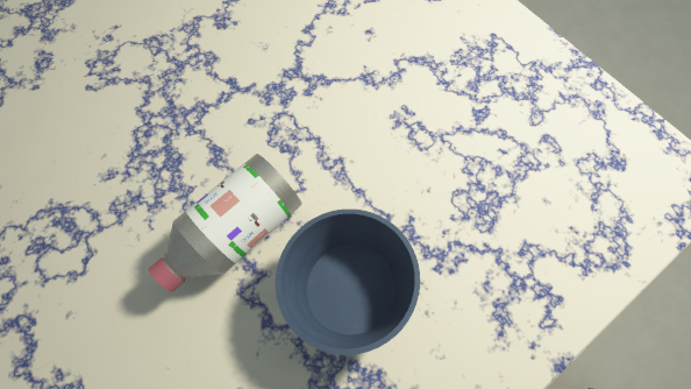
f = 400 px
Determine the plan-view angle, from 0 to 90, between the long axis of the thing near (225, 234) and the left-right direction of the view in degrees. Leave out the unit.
44

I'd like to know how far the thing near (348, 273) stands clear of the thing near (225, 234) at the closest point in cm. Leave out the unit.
3.5

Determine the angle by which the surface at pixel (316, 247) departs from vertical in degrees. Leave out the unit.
13

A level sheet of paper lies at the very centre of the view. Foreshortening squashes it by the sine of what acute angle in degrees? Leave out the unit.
68

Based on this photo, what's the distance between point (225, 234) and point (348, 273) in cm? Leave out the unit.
12.0

